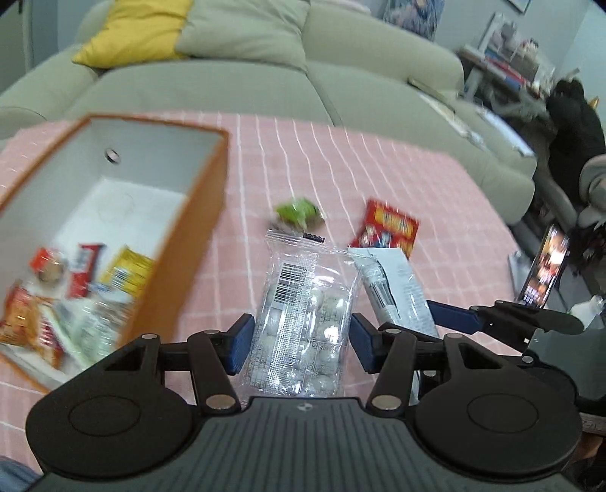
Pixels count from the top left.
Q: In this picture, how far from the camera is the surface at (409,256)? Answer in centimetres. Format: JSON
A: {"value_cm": 35.8}
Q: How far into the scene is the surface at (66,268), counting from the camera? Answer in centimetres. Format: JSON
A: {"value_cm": 23.4}
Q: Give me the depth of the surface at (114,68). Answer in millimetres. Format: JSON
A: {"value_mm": 606}
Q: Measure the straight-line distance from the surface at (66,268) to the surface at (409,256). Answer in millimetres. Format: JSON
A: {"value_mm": 426}
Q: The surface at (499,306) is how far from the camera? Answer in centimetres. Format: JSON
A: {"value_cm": 18.7}
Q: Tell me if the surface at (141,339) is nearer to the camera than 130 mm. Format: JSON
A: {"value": true}
